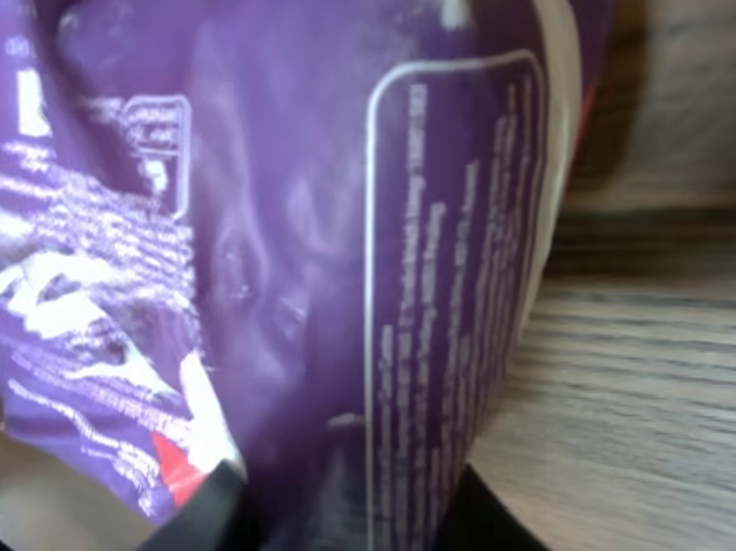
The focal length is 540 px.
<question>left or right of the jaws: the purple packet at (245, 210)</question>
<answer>Left.</answer>
